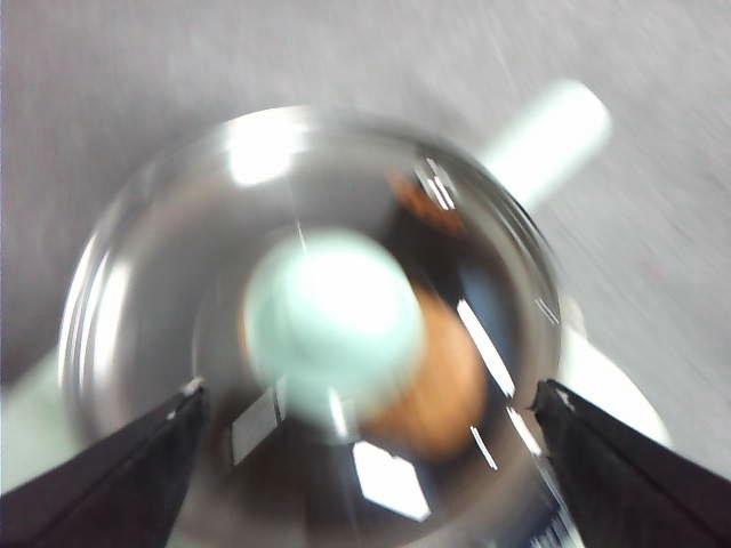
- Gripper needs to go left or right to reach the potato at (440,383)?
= right
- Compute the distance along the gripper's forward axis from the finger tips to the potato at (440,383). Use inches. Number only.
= 1.8
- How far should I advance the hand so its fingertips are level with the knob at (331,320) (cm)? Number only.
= 1.8
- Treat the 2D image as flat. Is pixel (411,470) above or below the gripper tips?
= below
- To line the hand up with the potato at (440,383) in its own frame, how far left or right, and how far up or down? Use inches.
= 0.8 to the right, 1.0 down
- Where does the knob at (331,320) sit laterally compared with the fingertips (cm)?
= 1.2 to the left
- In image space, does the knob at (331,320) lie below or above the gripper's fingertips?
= above
